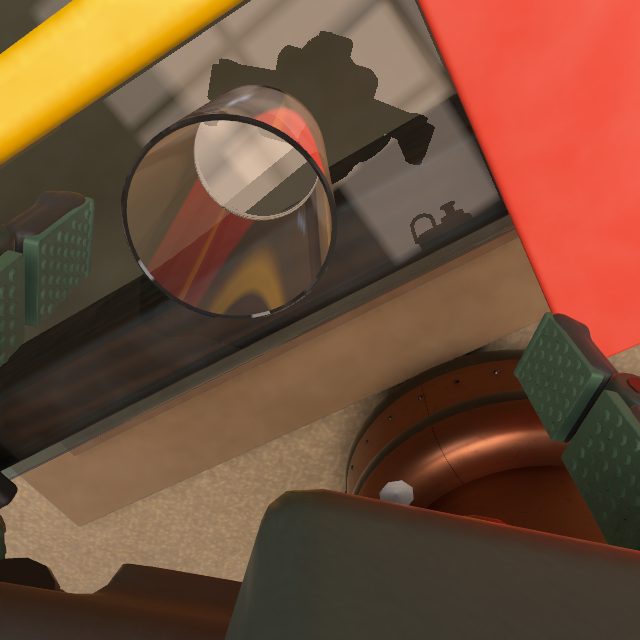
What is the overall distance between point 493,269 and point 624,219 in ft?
1.689

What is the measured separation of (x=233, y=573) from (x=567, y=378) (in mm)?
1169

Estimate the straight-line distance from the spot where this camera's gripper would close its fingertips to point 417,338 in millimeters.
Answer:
707

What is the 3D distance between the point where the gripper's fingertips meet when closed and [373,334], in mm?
692

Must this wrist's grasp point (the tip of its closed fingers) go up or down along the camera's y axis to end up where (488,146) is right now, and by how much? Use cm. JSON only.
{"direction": "up", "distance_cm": 7.8}

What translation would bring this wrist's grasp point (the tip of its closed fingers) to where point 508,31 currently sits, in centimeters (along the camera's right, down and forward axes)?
(8.5, -12.2, 8.1)

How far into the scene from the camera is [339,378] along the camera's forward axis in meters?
0.900

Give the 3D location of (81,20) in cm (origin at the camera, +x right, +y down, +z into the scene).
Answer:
(-10.0, -12.6, 23.4)

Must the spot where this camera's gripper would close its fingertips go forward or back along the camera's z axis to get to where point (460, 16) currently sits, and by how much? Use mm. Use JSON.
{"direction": "forward", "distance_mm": 78}

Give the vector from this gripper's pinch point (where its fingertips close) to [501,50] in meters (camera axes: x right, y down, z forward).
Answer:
(0.083, -0.115, 0.084)

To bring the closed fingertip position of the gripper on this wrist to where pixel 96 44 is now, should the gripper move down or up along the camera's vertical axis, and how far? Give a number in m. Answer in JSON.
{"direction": "up", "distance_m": 0.109}

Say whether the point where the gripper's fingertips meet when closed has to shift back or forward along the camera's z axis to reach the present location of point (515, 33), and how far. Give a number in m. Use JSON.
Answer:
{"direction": "forward", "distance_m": 0.081}

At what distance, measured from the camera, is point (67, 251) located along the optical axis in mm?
145

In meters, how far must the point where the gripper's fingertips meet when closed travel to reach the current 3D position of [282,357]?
0.714

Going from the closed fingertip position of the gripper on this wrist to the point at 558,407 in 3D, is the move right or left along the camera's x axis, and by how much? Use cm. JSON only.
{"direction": "right", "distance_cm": 6.7}

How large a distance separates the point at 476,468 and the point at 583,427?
0.645 metres

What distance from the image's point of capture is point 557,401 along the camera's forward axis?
0.517ft

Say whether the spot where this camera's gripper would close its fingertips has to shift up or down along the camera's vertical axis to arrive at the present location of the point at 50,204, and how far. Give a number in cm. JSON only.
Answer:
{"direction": "up", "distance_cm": 2.2}

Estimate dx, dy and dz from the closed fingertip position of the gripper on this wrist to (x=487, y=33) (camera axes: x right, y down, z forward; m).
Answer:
(0.075, -0.121, 0.081)

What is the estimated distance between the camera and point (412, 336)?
0.860 metres
